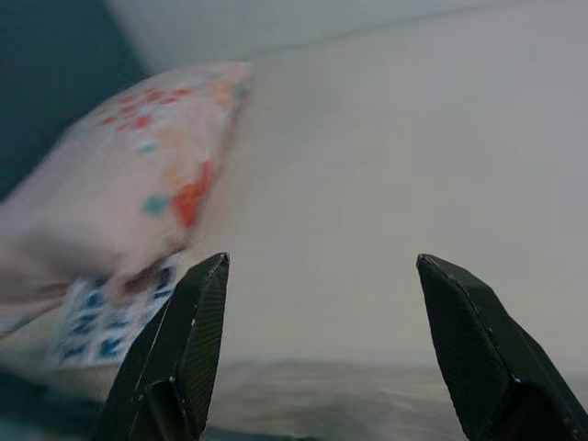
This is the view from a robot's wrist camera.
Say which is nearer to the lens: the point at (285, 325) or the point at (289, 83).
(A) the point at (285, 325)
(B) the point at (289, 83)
(A)
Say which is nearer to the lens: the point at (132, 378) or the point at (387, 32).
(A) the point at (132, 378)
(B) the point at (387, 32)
(A)
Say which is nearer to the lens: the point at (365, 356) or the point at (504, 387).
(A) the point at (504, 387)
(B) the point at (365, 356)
(A)
